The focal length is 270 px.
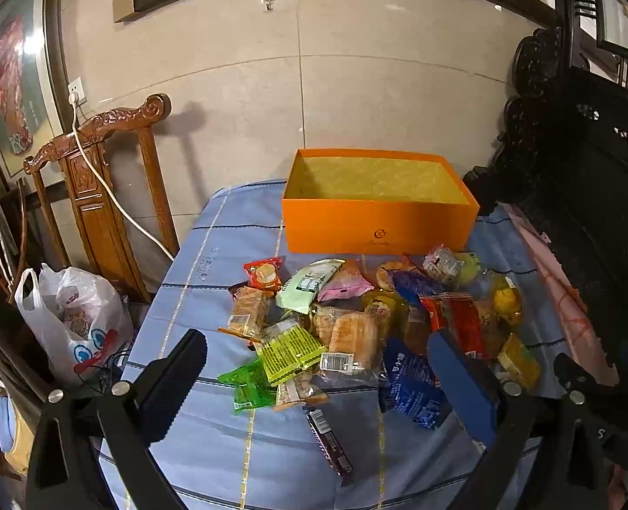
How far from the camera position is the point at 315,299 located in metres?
0.373

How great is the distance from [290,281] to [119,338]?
57.0 centimetres

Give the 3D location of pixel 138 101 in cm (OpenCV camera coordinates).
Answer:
(-43.4, -38.1, 48.1)

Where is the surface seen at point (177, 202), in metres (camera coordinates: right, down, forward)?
(-0.404, -0.157, 0.719)

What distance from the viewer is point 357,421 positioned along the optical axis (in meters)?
0.280

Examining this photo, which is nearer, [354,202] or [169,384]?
[169,384]

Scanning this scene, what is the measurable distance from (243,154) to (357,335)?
0.505 m

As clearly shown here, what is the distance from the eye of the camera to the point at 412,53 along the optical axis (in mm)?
395

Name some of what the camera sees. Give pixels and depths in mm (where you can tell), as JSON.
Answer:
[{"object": "green packet", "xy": [248, 384], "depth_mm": 294}, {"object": "small red packet", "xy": [263, 272], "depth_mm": 436}, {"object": "carved wooden chair", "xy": [101, 187]}, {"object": "dark chocolate bar", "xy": [329, 440], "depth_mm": 249}, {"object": "white plastic bag", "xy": [73, 319]}, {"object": "clear-wrapped bread roll", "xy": [353, 341]}]

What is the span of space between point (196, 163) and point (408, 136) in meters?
0.524

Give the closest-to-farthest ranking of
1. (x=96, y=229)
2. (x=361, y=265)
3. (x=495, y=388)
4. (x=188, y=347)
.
(x=495, y=388) < (x=188, y=347) < (x=361, y=265) < (x=96, y=229)

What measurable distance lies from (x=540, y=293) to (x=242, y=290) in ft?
1.825

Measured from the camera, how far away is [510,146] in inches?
16.82

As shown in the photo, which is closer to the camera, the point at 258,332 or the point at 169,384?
the point at 169,384

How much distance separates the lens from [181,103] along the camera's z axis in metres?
0.498

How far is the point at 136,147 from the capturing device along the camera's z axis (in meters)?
0.588

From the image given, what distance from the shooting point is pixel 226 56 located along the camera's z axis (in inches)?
16.67

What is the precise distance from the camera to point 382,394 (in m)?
0.271
